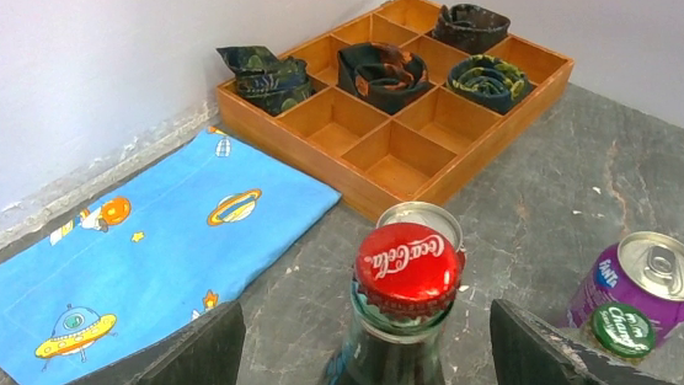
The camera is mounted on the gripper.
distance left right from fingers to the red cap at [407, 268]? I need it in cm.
The left-right offset of the red cap at [407, 268] with respect to the end effector is 1.1 cm right.

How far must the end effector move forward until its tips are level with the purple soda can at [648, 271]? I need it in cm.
For the fingertips to be even with the purple soda can at [648, 271], the arm must advance 9.4 cm.

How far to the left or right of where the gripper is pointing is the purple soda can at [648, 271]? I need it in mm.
In the left-right direction, the purple soda can at [648, 271] is displaced from the claw by 172 mm right.

